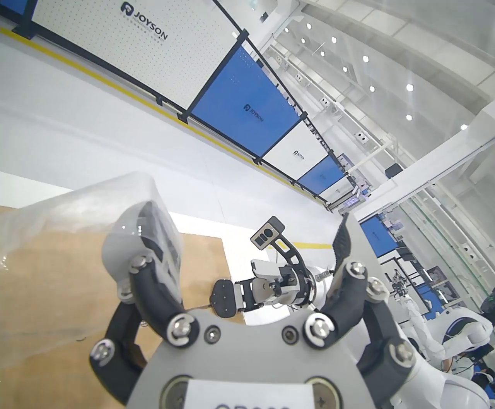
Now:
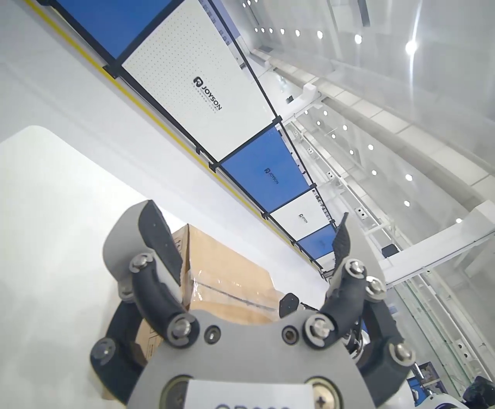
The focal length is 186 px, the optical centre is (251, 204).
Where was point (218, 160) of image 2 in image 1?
[186, 108]
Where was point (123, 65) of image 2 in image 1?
[33, 19]
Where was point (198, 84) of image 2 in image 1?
[128, 12]
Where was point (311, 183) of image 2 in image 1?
[301, 113]
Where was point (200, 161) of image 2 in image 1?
[166, 113]
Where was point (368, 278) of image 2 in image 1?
on the gripper
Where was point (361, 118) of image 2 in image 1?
[350, 23]
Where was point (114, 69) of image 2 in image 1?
[26, 28]
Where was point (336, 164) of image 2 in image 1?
[329, 88]
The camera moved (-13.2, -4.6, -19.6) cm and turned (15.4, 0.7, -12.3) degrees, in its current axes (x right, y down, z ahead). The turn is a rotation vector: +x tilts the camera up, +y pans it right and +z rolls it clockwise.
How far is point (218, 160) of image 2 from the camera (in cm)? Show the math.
Match in image 1: (186, 108)
Lens distortion: small
Without the rotation = (186, 108) rotated by (-15.4, -0.7, 12.3) degrees = (205, 154)
Shift in x = 205 - 218 = -13 px
Pixels from centre = 205 - 251 = -46 px
Depth = (focal length * move right - pixels from centre * move ahead) / shift = (186 * (-13.2) - (-46) * (-19.6)) / (-13) = (-2455.2 - 901.6) / (-13) = -3356.8 / (-13) = 258.2 cm
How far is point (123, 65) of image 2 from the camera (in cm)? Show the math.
Match in image 1: (33, 19)
Lens distortion: too large to triangulate
Depth by eye ~ 168.4 cm
